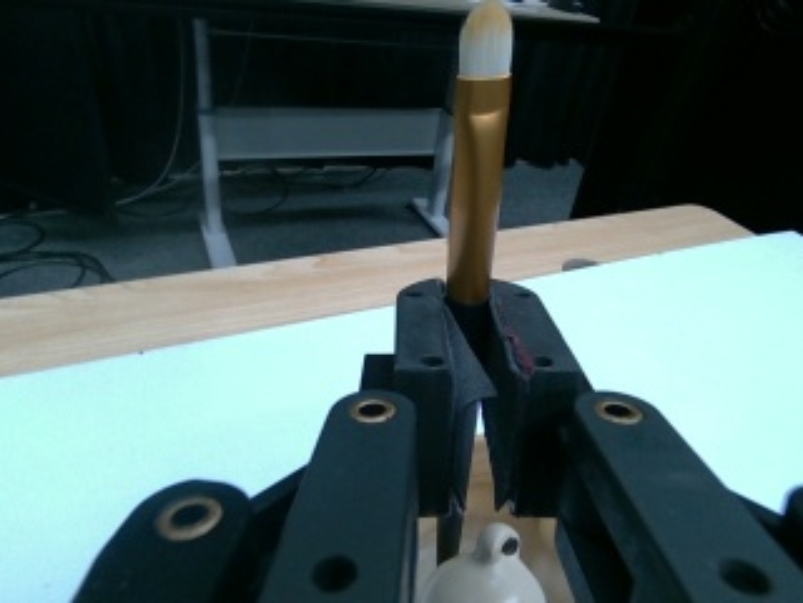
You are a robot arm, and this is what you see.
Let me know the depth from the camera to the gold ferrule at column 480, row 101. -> approximately 3.5 inches
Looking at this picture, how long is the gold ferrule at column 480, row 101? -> approximately 1.6 inches
